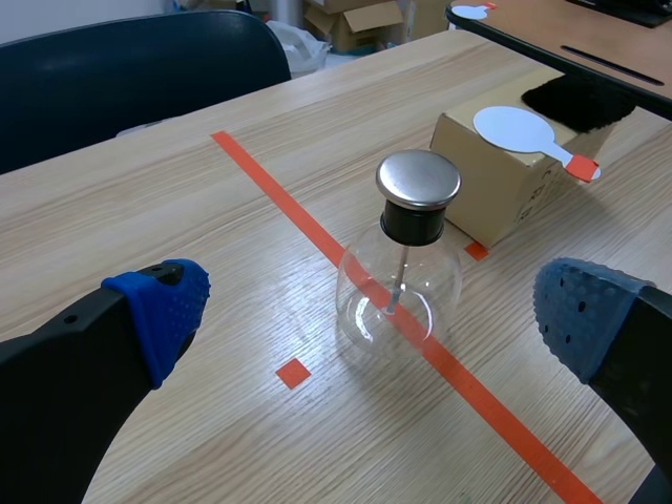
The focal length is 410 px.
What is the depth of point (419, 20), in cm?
177.7
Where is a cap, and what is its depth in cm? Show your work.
Location: (418, 181)
Opposite edges: (376, 180), (460, 180)
Apparent size = 460 - 376 = 84 px
True size ≈ 4.8 cm
Depth = focal length * true size / apparent size = 410 * 4.8 / 84 = 23.4 cm
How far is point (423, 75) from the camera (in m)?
0.629
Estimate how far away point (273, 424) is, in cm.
29.3
